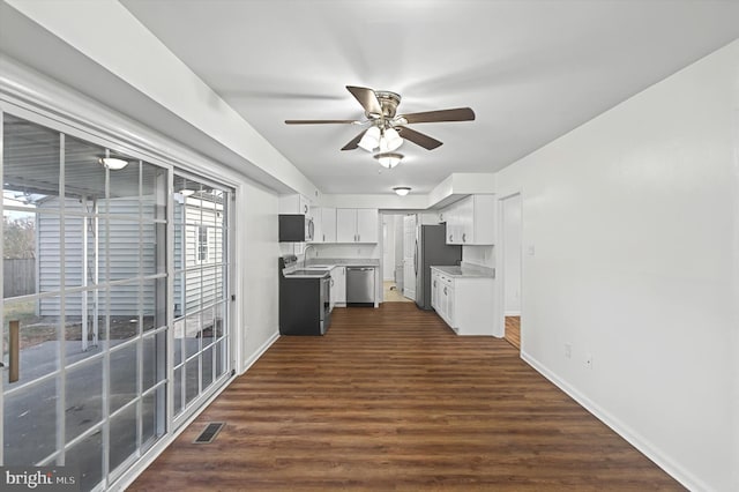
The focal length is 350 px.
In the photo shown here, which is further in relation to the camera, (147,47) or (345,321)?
(345,321)

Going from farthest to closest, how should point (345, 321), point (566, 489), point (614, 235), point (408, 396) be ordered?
point (345, 321), point (408, 396), point (614, 235), point (566, 489)

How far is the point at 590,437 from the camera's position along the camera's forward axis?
2.56 m

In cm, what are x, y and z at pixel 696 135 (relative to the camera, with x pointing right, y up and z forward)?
(188, 63, 202)

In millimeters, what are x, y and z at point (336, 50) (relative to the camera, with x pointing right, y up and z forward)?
(-178, 1057, 1898)

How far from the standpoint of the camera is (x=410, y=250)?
841 cm

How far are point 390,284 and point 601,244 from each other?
878cm

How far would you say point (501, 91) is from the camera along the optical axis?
95.7 inches

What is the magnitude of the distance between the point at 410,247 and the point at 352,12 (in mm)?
6971

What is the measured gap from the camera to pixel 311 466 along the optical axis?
224cm

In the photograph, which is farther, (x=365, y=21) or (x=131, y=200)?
(x=131, y=200)

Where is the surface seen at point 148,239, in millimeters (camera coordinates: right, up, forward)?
(-1462, 42, 2324)

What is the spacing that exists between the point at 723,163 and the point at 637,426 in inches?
70.2

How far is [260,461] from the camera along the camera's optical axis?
228cm

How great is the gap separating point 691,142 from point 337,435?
2.95 meters

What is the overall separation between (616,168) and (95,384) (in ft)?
12.1

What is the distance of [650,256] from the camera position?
2344 millimetres

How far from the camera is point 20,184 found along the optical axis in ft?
4.88

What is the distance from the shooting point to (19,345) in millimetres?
1445

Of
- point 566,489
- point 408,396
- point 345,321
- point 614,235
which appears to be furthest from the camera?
point 345,321

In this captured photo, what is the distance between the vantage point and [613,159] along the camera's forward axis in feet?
8.84

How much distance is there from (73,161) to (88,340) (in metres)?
0.91

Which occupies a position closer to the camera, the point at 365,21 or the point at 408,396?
the point at 365,21
